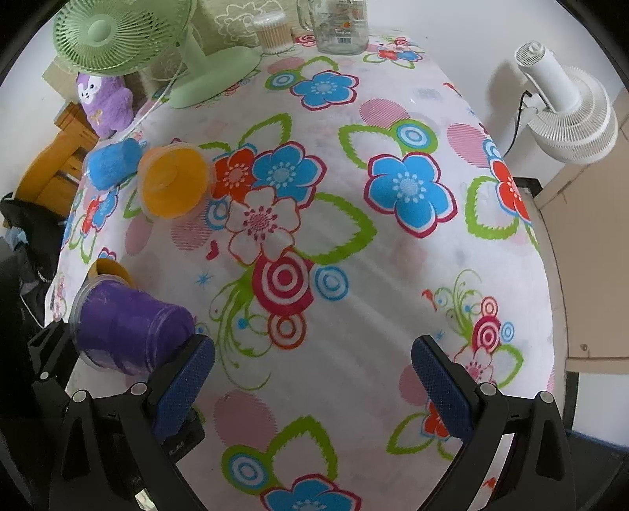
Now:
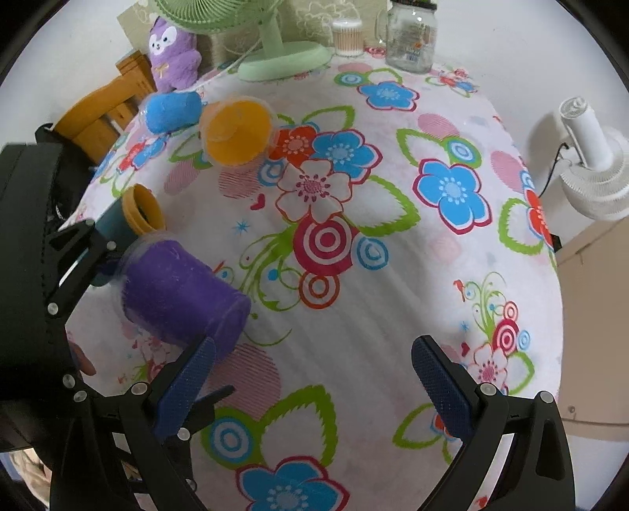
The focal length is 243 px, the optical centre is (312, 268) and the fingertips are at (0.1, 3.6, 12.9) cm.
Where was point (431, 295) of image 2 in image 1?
[399, 312]
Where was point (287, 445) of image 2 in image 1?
[295, 468]
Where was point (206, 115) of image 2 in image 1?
[141, 167]
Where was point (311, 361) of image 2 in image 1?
[296, 397]
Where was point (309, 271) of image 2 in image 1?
[274, 313]
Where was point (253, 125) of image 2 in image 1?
[188, 167]
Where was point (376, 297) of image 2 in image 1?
[344, 326]
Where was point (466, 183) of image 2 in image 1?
[423, 174]
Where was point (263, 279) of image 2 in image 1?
[234, 329]
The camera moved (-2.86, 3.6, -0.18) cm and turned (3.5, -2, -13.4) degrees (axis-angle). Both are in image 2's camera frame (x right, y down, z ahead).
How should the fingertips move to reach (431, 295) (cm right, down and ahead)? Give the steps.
In image 1: (399, 312)
Lens distortion: small
With the camera's turn undone = (399, 312) rotated by (-3.5, 2, 13.4) degrees = (395, 349)
Disparity in y = 349 - 295 = 54 px
Pixels from centre = 349 - 268 = 81 px
Depth = (focal length * move down - pixels from centre * move ahead) / disparity = (243 * 3.6 - 81 * (-0.18)) / 54 = (874.8 - (-14.58)) / 54 = 889.38 / 54 = 16.5 cm
Right of the camera ≈ 8.8 cm
Down from the camera ≈ 2.0 cm
From the fingertips = (right, down, depth) - fingertips = (8.8, 2.0, 16.5) - (0.1, 3.6, 12.9) = (8.7, -1.6, 3.6) cm
Between the fingers? no
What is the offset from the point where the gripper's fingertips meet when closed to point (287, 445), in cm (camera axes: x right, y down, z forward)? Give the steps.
In image 1: (295, 468)
Lens distortion: too large to triangulate
Depth by eye ≈ 13.7 cm
Right of the camera ≈ -1.8 cm
Down from the camera ≈ 12.4 cm
From the fingertips = (right, down, depth) - fingertips = (-1.8, 12.4, 13.7) - (0.1, 3.6, 12.9) = (-1.9, 8.8, 0.8) cm
Between the fingers? no
